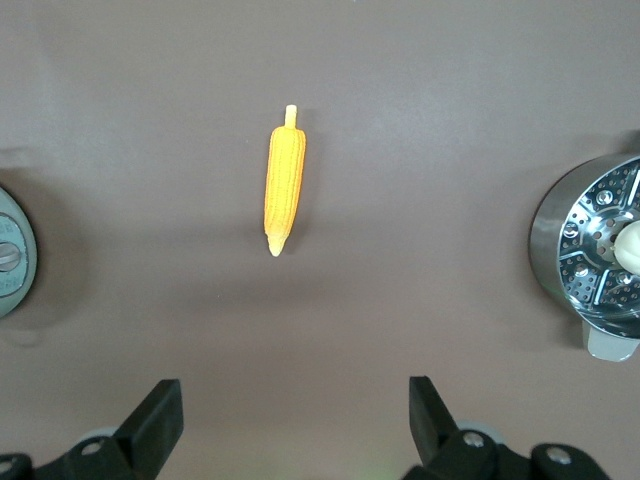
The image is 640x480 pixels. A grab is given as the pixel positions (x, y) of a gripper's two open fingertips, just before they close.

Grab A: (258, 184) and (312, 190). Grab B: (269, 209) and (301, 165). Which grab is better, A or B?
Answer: A

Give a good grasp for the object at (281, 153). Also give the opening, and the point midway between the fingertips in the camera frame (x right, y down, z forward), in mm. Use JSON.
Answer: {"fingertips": [[263, 178], [308, 185]], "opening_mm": 67, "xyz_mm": [-52, -85, 557]}

